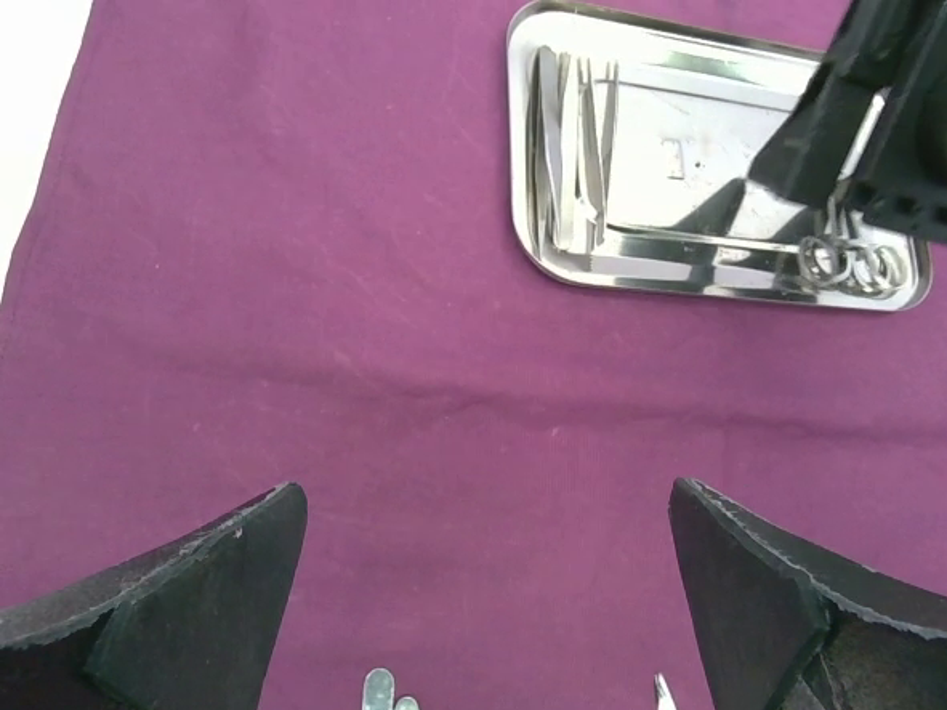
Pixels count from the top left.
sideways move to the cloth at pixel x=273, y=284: left: 10 cm
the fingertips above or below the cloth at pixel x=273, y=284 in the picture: below
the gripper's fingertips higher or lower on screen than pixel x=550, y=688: higher
